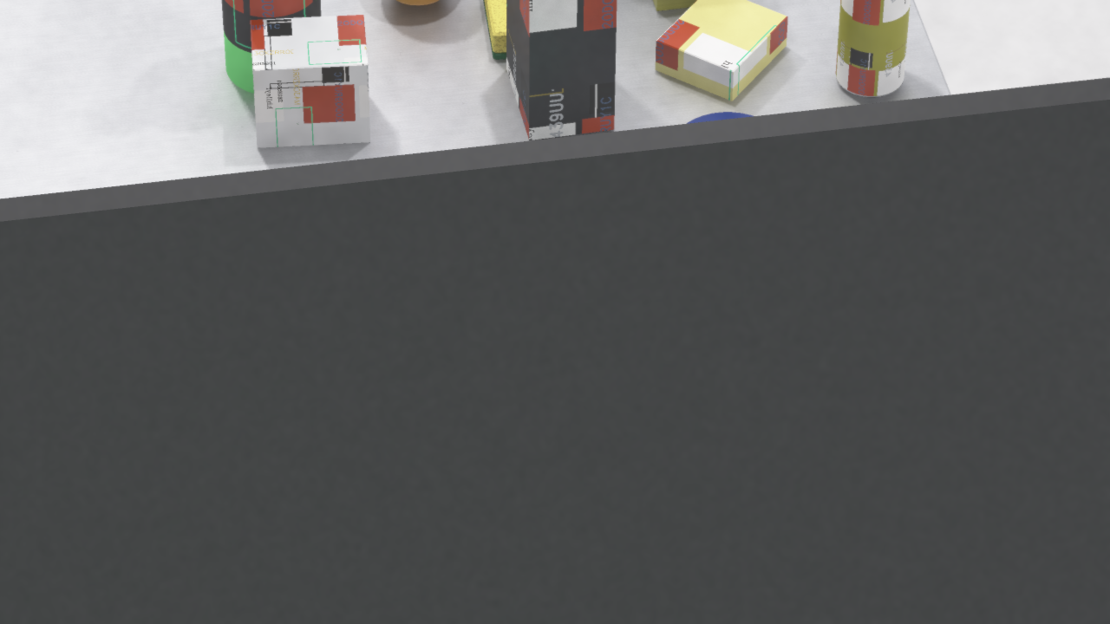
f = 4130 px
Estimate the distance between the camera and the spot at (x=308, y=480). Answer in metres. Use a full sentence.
The distance between the lens and the spot at (x=308, y=480) is 2.53 m.

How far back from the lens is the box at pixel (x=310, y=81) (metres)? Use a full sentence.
The box at pixel (x=310, y=81) has a depth from the camera of 3.11 m.

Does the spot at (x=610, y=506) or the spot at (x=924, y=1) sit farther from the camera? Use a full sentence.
In terms of distance to the camera, between the spot at (x=610, y=506) and the spot at (x=924, y=1) the larger belongs to the spot at (x=924, y=1).

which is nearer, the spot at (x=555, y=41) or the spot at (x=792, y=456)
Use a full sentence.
From the camera's viewpoint, the closer of the spot at (x=555, y=41) and the spot at (x=792, y=456) is the spot at (x=792, y=456).

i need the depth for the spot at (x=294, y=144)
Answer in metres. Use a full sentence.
The distance between the lens and the spot at (x=294, y=144) is 3.15 m.

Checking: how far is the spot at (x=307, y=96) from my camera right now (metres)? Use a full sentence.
The camera is separated from the spot at (x=307, y=96) by 3.11 m.

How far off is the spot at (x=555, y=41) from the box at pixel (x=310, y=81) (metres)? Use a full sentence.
The vector from the box at pixel (x=310, y=81) to the spot at (x=555, y=41) has a length of 0.19 m.

